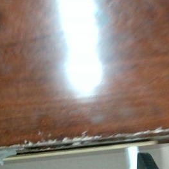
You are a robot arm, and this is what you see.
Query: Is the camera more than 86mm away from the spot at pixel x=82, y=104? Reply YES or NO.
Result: YES.
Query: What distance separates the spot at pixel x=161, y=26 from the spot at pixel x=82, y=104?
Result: Approx. 101mm.
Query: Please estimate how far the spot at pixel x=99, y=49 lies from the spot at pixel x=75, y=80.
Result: Approx. 34mm.
